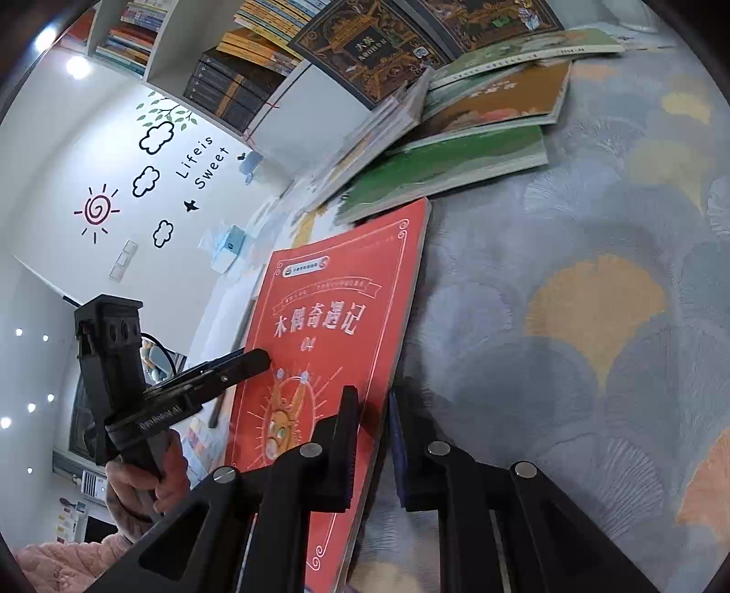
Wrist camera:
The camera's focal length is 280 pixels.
**Question:** Estimate depth: the spot at (593, 318). Measure in cm. Number only.
**Answer:** 7.6

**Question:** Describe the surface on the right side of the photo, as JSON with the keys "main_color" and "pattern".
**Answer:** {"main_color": "grey-blue", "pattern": "fan-shaped leaves, some of them yellow or orange"}

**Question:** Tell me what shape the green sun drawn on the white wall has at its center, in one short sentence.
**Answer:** The sun drawn on the wall is red, not green, and it has a spiral at its center.

**Question:** Estimate the camera's range to the red book at (341, 283). Measure in cm. Number only.
**Answer:** 18.0

**Question:** ok so pixel (346, 325) and pixel (169, 194), which one is further away from the camera in this shot
**Answer:** pixel (169, 194)

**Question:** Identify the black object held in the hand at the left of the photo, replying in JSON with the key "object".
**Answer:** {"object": "hand-held gripper device"}

